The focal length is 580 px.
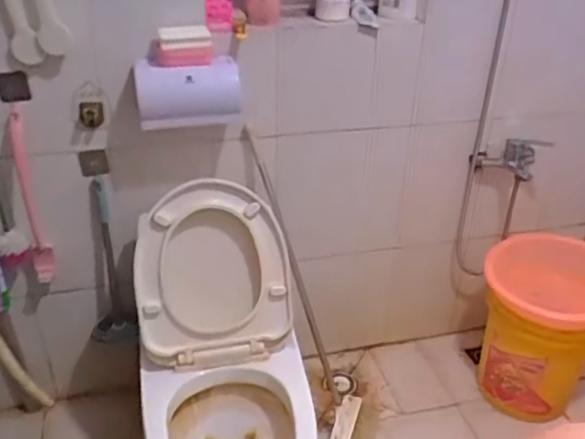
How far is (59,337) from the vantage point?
4.942 feet

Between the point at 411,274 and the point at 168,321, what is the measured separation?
85.0 cm

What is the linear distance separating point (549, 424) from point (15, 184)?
1469mm

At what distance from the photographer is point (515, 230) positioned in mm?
1605

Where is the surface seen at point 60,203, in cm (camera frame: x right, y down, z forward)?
(-53.1, -3.8, 132.9)

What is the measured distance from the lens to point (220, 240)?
119.5 centimetres

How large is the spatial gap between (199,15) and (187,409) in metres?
0.857

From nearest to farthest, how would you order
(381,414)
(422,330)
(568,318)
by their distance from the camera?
(568,318)
(381,414)
(422,330)

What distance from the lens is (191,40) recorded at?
3.785ft

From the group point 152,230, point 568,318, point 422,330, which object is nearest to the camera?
point 152,230

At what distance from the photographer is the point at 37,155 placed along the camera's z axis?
1266 mm

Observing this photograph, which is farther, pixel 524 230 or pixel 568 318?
pixel 524 230

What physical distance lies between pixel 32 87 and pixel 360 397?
1.142 m

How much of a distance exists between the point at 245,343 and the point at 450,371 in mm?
725

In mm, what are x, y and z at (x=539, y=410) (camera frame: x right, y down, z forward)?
(653, 505, 1534)

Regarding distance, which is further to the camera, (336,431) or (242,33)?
(336,431)

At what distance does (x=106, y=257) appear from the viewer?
1439 millimetres

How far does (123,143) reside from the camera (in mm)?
1276

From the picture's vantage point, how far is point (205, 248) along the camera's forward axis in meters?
1.195

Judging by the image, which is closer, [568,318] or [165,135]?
[165,135]

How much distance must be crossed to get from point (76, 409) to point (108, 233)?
521 millimetres

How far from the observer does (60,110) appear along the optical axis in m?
1.234

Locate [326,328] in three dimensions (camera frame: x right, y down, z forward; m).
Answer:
(0.109, 0.347, 1.845)
